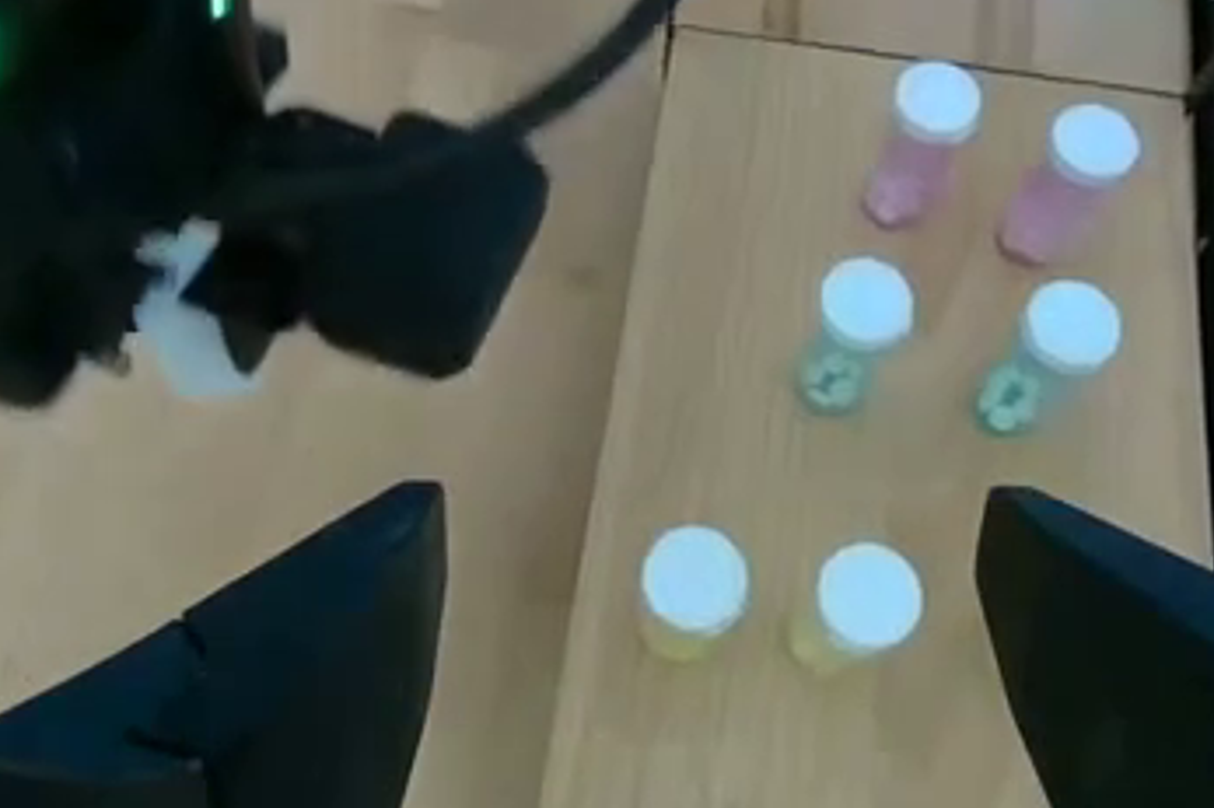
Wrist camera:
[request] With axes x right, y forward, z up, give the vector in centimeters that goes from the camera to the bottle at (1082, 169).
[reply] 14.5, 34.5, 5.7
